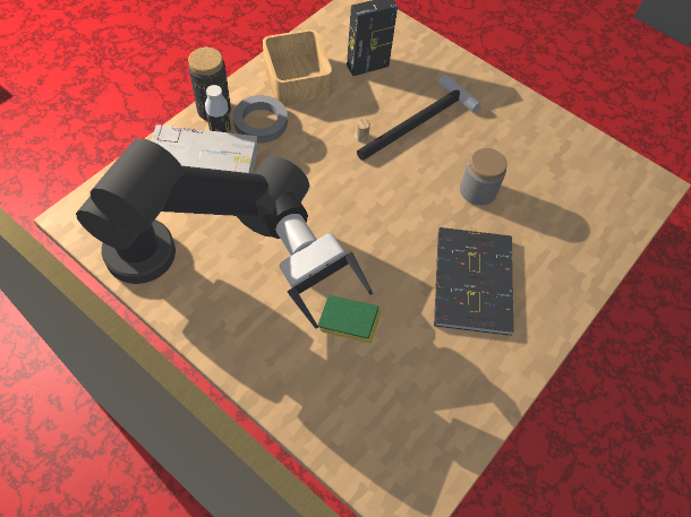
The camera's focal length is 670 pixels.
Need depth of pixel 472,424 from the camera. (in m) Just the number.
Answer:
1.14
Calculate the distance from the bin located at 297,62 to the sponge located at 349,319. (in m) Just the number.
Answer:
0.75
Depth estimate for the hammer located at 423,117, please. (in m) Just the number.
Answer:
1.45
Compute the norm of the vector from the jar located at 207,76 to the hammer located at 423,117. (in m) Just the number.
Answer:
0.46
Is it the case that the jar located at 207,76 is closer to the camera than the bin located at 297,62?
Answer:
yes
How far apart are pixel 178,102 and pixel 487,282 in real space, point to point? (in m) Just the number.
Answer:
1.66
distance from camera to the sponge located at 349,319? (in m) Just the number.
Answer:
1.04
Tell me which of pixel 452,295 and pixel 159,87 sits nearer to the lens.
Answer:
pixel 452,295
